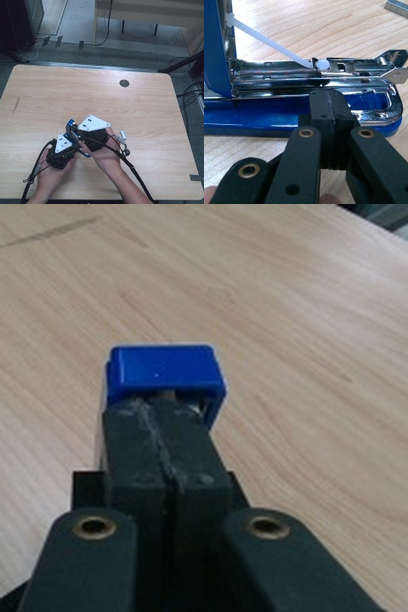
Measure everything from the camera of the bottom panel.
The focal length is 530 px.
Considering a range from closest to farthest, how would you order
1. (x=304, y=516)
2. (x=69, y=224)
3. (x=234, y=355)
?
1. (x=304, y=516)
2. (x=234, y=355)
3. (x=69, y=224)

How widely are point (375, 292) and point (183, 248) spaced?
14.0cm

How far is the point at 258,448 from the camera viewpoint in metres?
0.281

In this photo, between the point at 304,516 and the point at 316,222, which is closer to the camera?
the point at 304,516

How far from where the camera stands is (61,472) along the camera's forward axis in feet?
0.801

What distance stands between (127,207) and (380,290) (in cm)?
20.2

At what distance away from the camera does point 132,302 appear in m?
0.344

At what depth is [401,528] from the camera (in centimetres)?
26.5

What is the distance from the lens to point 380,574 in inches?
9.67

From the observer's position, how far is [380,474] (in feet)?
0.936

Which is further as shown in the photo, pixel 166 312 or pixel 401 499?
pixel 166 312

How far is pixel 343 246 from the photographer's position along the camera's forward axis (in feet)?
1.445

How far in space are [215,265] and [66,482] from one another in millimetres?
214

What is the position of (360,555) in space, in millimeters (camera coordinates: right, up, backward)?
(68, -66, -250)

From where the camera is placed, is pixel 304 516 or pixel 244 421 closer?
pixel 304 516

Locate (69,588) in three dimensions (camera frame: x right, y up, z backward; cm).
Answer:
(-1.5, -2.0, -5.7)

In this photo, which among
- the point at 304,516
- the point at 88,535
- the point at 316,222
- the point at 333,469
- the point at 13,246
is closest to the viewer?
the point at 88,535

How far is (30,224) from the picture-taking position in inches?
15.15

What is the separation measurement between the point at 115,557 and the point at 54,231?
36.8 cm

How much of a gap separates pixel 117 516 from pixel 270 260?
36.3 centimetres

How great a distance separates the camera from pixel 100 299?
0.339 m

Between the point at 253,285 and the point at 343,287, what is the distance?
0.066 metres

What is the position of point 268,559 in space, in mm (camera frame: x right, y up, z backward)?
(8, -19, -67)
